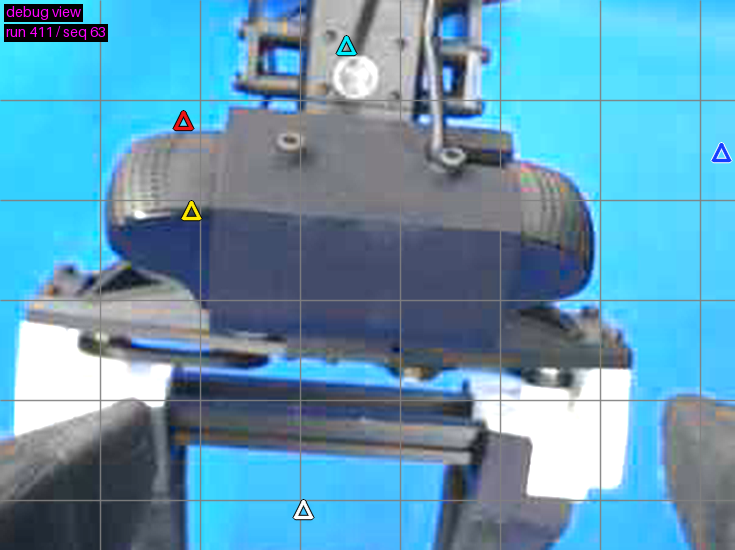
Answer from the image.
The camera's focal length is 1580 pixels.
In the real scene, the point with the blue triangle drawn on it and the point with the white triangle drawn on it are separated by 280 mm, point to point.
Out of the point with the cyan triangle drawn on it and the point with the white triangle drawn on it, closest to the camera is the point with the cyan triangle drawn on it.
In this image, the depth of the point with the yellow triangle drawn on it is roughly 285 mm.
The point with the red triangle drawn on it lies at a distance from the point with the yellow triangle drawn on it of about 354 mm.
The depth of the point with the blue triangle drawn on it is 669 mm.
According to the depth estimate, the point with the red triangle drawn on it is 634 mm from the camera.
